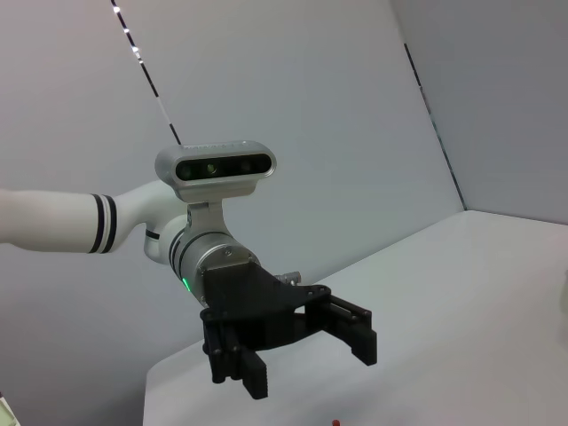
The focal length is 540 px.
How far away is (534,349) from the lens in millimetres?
493

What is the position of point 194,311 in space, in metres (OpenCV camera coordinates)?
(-0.158, 0.163, 0.893)

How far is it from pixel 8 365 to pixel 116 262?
0.224 meters

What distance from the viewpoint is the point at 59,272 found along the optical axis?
2.723ft

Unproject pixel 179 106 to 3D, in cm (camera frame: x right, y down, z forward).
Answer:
(-17.1, -16.8, 83.7)

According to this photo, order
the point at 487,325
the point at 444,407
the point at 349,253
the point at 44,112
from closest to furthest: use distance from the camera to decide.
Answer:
the point at 444,407, the point at 487,325, the point at 44,112, the point at 349,253

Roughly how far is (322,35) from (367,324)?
2.013ft

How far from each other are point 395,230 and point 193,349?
0.395 m

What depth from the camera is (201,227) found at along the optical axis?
471 mm

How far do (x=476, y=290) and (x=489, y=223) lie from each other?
0.753ft

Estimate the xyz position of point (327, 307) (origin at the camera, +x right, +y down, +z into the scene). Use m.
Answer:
(0.028, 0.068, 0.392)

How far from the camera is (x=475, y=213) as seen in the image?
91.7 centimetres

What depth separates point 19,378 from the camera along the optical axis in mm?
838

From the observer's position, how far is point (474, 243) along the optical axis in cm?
79.1

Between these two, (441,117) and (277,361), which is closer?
(277,361)

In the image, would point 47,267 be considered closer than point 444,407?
No

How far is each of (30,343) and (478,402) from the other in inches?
26.59

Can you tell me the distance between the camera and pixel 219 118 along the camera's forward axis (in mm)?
854

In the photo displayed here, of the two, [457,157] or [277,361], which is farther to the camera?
[457,157]

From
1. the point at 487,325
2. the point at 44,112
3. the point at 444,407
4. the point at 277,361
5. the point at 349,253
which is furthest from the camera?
the point at 349,253

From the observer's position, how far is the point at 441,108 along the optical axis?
0.884 metres

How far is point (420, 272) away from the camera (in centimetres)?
76.9

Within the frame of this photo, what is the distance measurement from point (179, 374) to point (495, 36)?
623 millimetres
